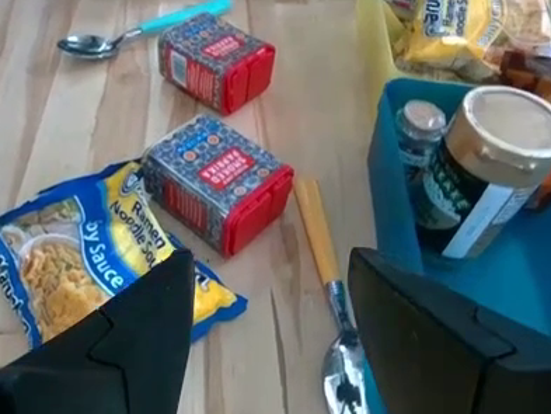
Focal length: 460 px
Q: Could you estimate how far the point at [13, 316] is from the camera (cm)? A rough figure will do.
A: 26 centimetres
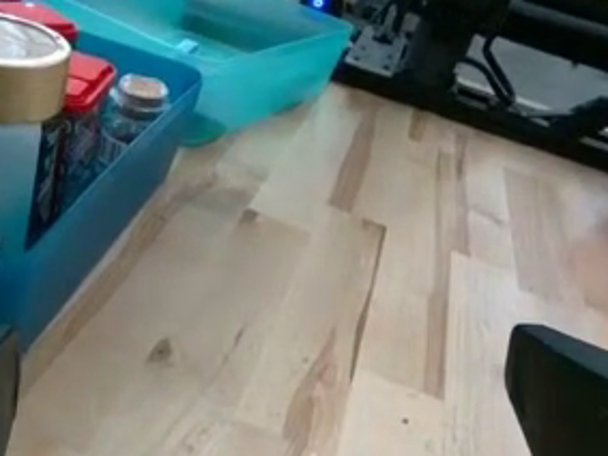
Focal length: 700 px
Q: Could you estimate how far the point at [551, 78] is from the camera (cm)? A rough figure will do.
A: 116 centimetres
